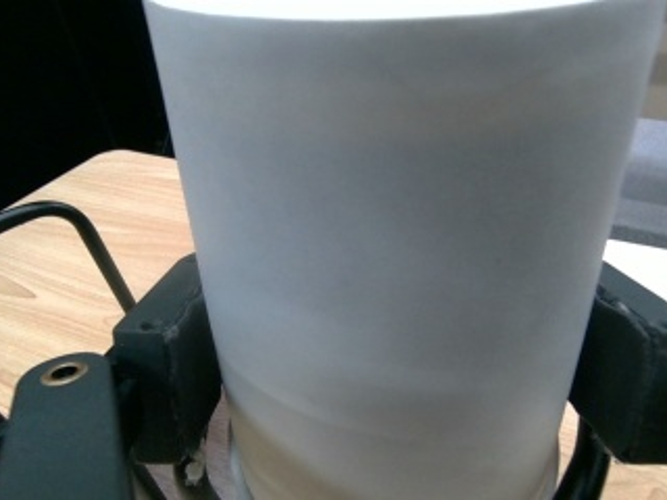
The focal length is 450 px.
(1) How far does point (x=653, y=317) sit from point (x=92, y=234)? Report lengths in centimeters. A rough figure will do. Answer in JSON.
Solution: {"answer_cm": 19}
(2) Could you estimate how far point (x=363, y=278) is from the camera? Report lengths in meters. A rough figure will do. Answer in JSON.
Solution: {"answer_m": 0.05}
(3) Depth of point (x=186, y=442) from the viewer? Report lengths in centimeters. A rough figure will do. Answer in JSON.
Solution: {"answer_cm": 7}
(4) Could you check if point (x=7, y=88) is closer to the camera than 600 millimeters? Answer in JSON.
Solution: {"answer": false}
